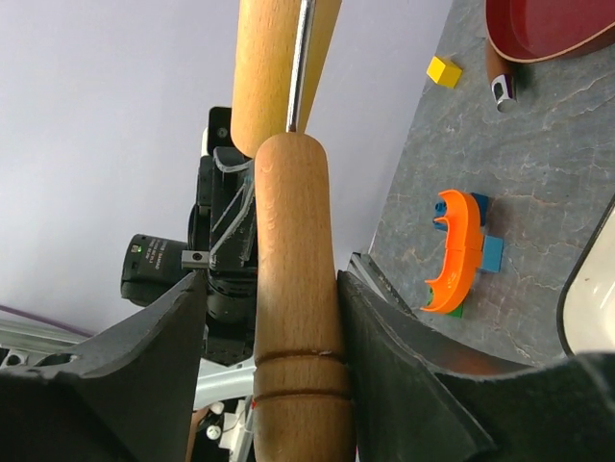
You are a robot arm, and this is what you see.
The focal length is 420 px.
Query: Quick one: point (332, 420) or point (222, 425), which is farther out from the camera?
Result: It's point (222, 425).
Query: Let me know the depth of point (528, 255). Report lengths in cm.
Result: The camera is 36.9 cm from point (528, 255).
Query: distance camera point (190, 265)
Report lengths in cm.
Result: 26.3 cm from the camera.
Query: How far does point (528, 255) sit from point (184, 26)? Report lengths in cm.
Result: Approximately 57.6 cm.
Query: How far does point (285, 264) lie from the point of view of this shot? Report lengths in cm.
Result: 13.1 cm.
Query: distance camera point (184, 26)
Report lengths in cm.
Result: It's roughly 63.5 cm from the lens.
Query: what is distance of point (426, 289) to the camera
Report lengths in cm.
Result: Looks like 51.7 cm.
